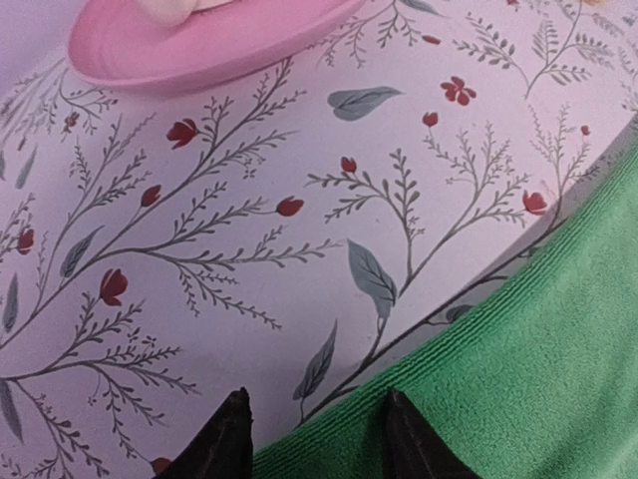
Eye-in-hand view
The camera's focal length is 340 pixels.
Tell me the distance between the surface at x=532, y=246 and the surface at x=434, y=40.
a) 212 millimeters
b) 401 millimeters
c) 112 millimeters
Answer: c
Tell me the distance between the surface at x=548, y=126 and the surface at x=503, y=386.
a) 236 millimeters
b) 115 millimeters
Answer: b
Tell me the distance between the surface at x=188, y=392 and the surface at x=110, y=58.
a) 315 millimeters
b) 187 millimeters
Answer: b
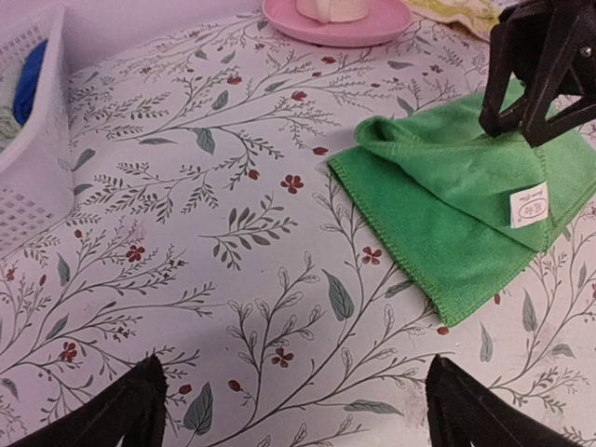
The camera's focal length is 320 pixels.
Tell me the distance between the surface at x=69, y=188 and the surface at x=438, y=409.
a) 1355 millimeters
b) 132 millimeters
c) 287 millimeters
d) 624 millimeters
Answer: c
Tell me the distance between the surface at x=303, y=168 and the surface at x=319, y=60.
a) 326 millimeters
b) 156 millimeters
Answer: b
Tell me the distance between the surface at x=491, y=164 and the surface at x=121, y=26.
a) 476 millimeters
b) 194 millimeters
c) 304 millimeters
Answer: a
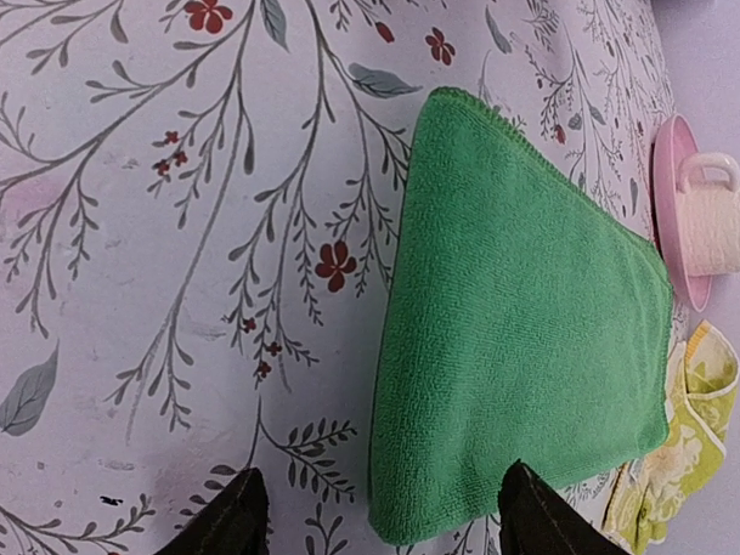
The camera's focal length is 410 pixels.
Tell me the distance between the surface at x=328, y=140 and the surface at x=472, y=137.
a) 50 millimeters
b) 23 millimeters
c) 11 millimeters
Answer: a
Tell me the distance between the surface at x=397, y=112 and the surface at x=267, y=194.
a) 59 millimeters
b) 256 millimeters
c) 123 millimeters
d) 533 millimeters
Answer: a
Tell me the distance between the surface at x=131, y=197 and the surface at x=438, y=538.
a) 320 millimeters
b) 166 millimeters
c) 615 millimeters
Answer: b
